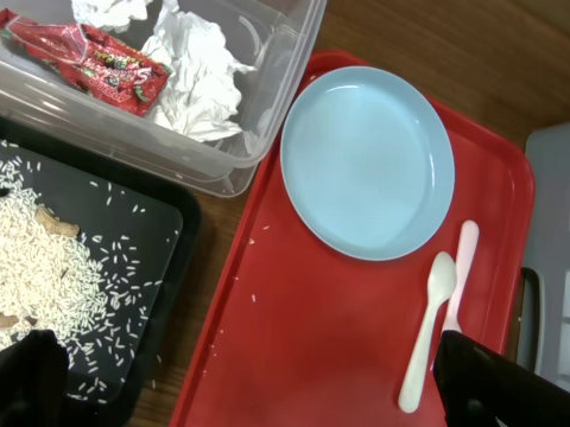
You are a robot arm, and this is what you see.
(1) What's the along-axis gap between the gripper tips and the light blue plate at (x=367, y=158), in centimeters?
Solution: 29.5cm.
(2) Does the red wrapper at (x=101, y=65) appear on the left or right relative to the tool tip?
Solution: Left.
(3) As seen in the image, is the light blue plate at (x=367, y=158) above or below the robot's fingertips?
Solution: Above.
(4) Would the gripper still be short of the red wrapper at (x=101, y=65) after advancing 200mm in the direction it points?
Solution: Yes.
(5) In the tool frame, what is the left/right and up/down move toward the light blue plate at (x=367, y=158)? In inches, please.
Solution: Right: 4.5in, down: 1.8in.
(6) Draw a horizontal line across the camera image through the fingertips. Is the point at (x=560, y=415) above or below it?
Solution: Below.
